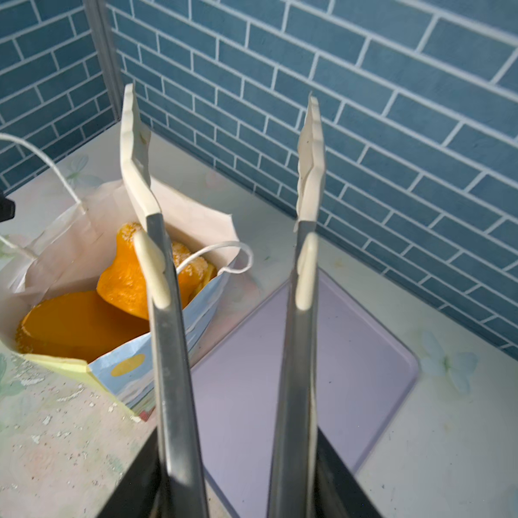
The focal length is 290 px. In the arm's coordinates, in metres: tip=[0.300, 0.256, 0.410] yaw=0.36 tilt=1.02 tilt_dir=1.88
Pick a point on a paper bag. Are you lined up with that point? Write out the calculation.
Paper bag: at (73, 247)
Spot straight below the gripper: (207, 459)
Gap right in the image: about -0.153 m
Gap up in the image: about 0.181 m
Image right, in the arm's axes = (cos(yaw), sin(yaw)) = (cos(0.36), sin(0.36)) = (0.936, 0.352)
Image up, in the arm's axes = (-sin(yaw), cos(yaw)) = (-0.352, 0.936)
Move = gap right * image right + gap up * image up = -0.153 * (0.936, 0.352) + 0.181 * (-0.352, 0.936) = (-0.207, 0.116) m
New position = tip + move = (0.300, 0.256) + (-0.207, 0.116) = (0.093, 0.372) m
Length of the move = sqrt((-0.207)^2 + 0.116^2) = 0.237 m
Lined up (within 0.02 m)? 0.237 >= 0.02, so no
